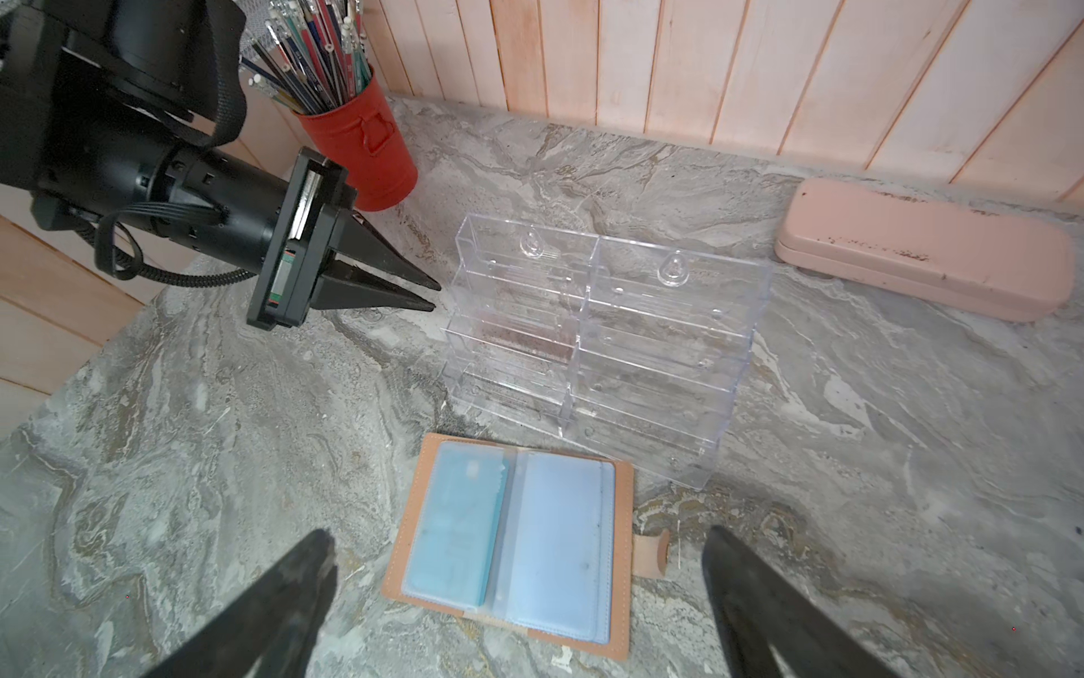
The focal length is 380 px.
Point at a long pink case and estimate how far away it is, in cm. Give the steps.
Position in the image: (926, 252)
Edges: (917, 297), (936, 201)
Size in the image = sqrt((936 - 917)^2 + (297 - 201)^2) = 98 px
Real size: about 7.1 cm
Depth = focal length * real size / size in the image = 380 * 7.1 / 98 = 27.5 cm
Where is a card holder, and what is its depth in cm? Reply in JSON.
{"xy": [616, 546], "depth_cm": 24.5}
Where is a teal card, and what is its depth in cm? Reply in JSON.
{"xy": [451, 522], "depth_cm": 26.2}
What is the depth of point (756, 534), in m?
0.24
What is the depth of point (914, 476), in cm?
23.6
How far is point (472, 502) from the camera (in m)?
0.27
